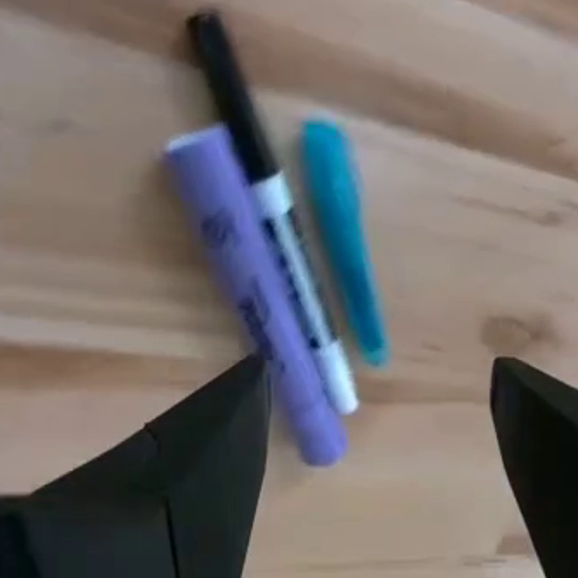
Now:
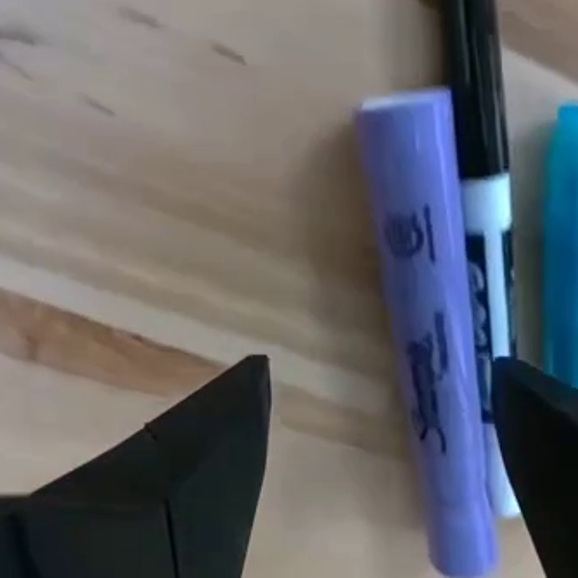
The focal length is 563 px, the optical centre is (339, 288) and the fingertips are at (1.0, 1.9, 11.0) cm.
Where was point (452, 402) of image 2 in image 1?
[280, 337]
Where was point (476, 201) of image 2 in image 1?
[261, 197]
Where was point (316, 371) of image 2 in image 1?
[180, 339]
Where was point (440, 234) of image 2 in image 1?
[241, 224]
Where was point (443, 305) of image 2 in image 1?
[256, 272]
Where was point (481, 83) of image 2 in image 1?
[249, 117]
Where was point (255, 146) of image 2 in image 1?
[93, 188]
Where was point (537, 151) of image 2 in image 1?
[299, 152]
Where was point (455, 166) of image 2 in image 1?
[242, 176]
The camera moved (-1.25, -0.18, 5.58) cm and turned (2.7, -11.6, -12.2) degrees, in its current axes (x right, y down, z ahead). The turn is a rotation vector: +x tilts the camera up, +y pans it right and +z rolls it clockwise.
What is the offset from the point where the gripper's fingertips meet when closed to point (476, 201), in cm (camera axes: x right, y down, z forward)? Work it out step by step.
Match in image 1: (261, 197)
Lens distortion: small
With the camera's turn undone = (261, 197) rotated by (-2.7, 11.6, 12.2) degrees = (393, 222)
Disparity in x = 393 - 476 = -83 px
Pixels from centre = 393 - 339 = 54 px
Depth = (focal length * move right - pixels from centre * move ahead) / disparity = (563 * (-1.25) - 54 * 5.58) / (-83) = (-703.75 - 301.32) / (-83) = -1005.07 / (-83) = 12.1 cm
Right of the camera = (x - centre x) * depth / focal length = (476 - 339) * 12.1 / 563 = 2.9 cm
Down from the camera = (y - centre y) * depth / focal length = (201 - 288) * 12.1 / 563 = -1.9 cm
Offset = (right, down, depth) - fingertips = (2.9, -1.9, 12.1) - (1.0, 1.9, 11.0) = (1.9, -3.8, 1.1) cm
Between the fingers? no
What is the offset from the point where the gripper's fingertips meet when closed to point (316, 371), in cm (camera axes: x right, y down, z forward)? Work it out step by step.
Match in image 1: (180, 339)
Lens distortion: small
With the camera's turn undone = (180, 339) rotated by (-2.7, 11.6, 12.2) degrees = (287, 342)
Disparity in x = 287 - 316 = -29 px
Pixels from centre = 287 - 339 = -52 px
Depth = (focal length * move right - pixels from centre * move ahead) / disparity = (563 * (-1.25) - (-52) * 5.58) / (-29) = (-703.75 - (-290.16)) / (-29) = -413.59 / (-29) = 14.3 cm
Right of the camera = (x - centre x) * depth / focal length = (316 - 339) * 14.3 / 563 = -0.6 cm
Down from the camera = (y - centre y) * depth / focal length = (371 - 288) * 14.3 / 563 = 2.1 cm
Offset = (right, down, depth) - fingertips = (-0.6, 2.1, 14.3) - (1.0, 1.9, 11.0) = (-1.6, 0.2, 3.3) cm
Between the fingers? no
